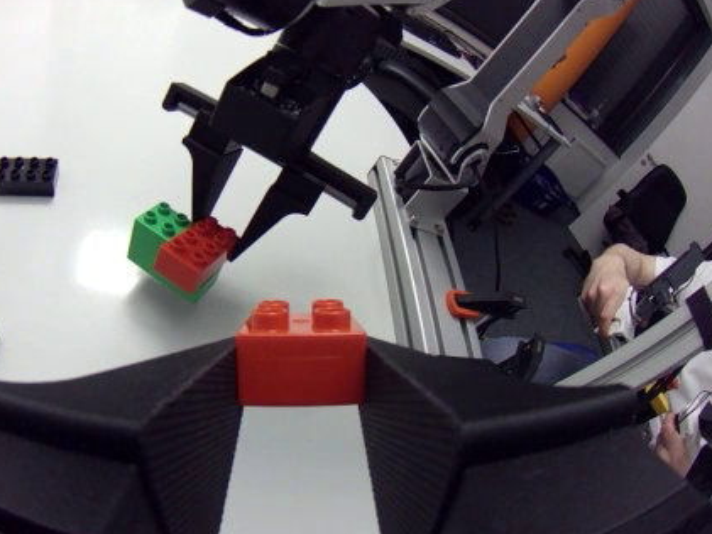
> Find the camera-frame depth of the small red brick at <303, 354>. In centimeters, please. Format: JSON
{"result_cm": 9.0}
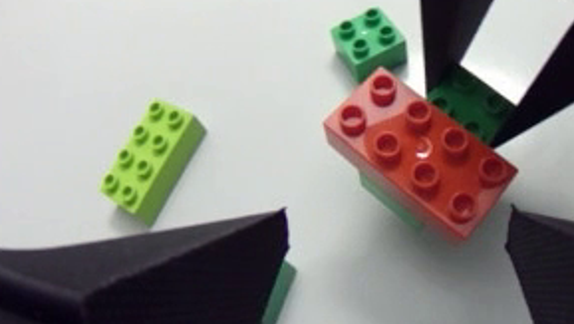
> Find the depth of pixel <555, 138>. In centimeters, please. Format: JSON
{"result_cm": 19.5}
